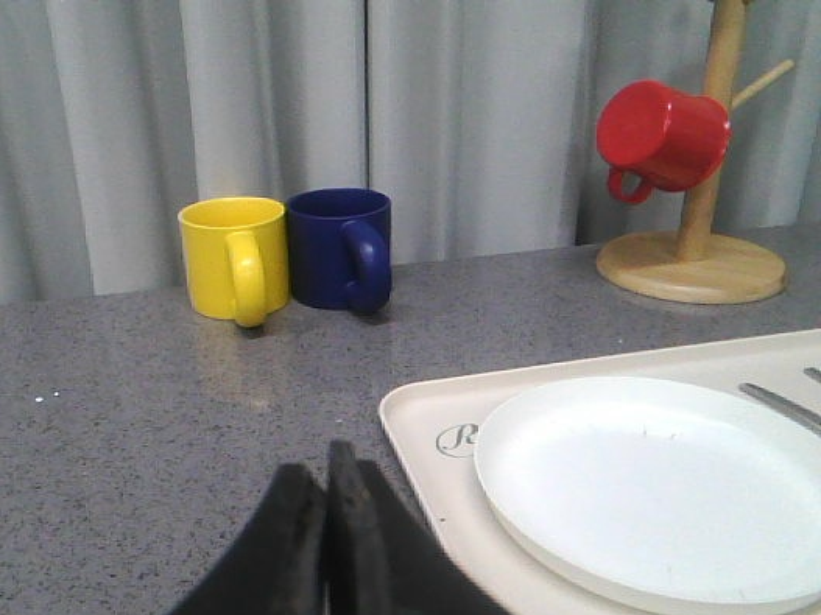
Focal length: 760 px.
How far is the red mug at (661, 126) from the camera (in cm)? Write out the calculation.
True span ≈ 8.9 cm
Edges: (650, 79), (678, 191)
Span in the image = √((678 − 650)² + (191 − 79)²) = 115 px
Depth = focal length × true span / span in the image = 760 × 8.9 / 115 = 58.8 cm
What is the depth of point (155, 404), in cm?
51.4
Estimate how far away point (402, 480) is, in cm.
42.6
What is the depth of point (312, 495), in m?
0.105
